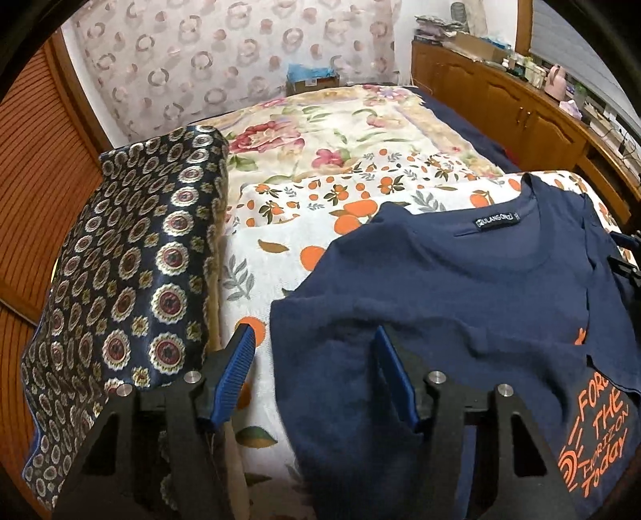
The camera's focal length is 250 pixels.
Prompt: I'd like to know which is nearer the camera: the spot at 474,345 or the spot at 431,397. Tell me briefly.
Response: The spot at 431,397, it seems.

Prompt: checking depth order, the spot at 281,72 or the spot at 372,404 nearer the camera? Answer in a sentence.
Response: It looks like the spot at 372,404 is nearer.

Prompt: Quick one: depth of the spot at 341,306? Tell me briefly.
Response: 5.2 inches or so.

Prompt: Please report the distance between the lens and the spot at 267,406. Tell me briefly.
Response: Estimated at 4.8 inches.

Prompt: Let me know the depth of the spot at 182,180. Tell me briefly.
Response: 4.9 inches or so.

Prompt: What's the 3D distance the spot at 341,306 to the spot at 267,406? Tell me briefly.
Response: 2.8 inches or so.

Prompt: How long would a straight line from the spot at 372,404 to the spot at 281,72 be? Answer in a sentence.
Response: It comes to 72.4 inches.

